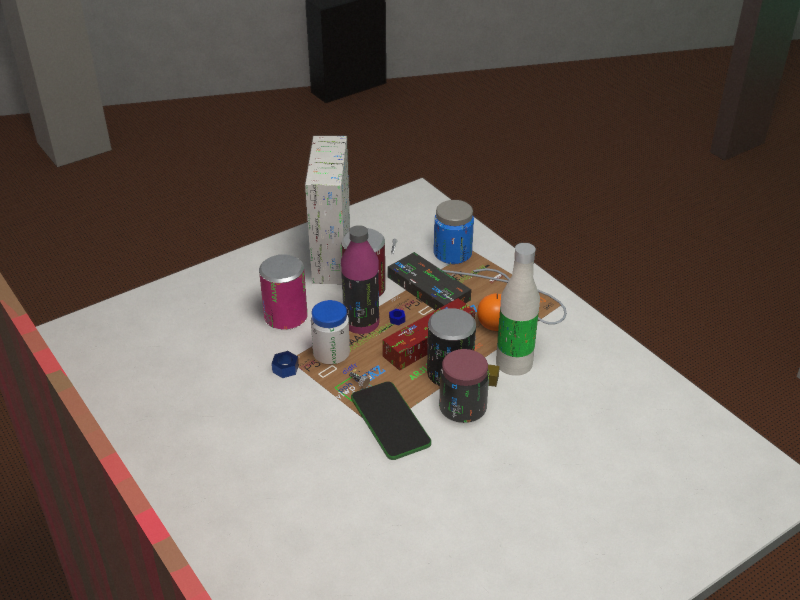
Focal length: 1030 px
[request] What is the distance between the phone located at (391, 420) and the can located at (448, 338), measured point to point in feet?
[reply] 0.5
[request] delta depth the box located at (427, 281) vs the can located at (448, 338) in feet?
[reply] 0.8
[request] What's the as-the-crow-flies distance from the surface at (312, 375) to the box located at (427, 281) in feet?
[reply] 0.9
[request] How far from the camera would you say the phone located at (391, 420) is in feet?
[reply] 5.1
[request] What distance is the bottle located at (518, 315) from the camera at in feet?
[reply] 5.1
